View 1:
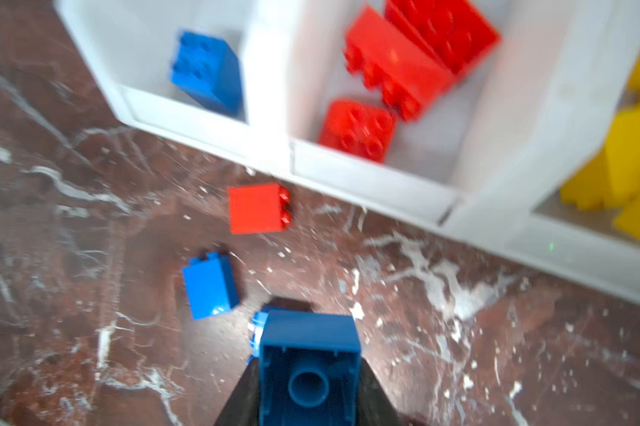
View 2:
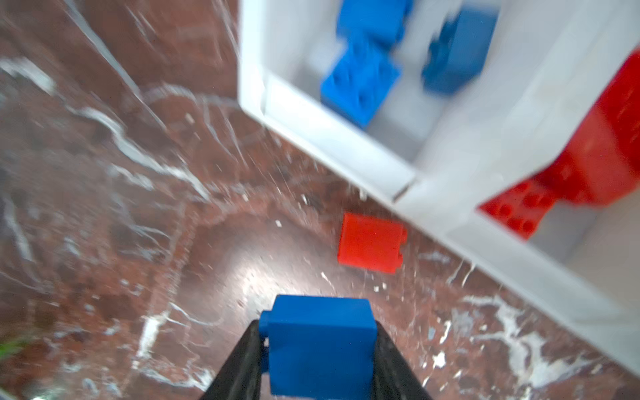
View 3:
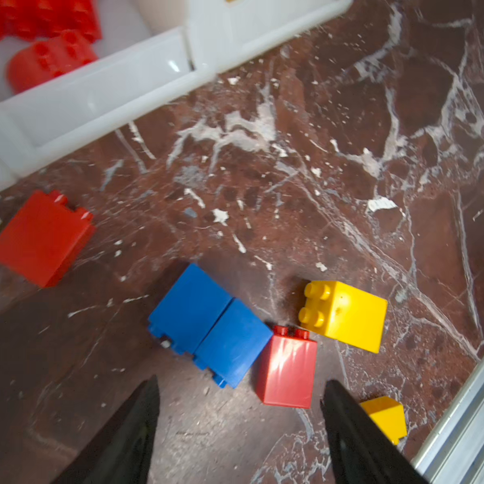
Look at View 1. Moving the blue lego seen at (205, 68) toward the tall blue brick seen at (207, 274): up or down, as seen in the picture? down
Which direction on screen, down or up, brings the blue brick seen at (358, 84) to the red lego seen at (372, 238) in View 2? down
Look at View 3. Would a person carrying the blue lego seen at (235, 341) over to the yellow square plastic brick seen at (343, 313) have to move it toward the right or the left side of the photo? right
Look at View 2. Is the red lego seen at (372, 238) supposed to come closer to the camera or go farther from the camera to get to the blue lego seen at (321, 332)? closer
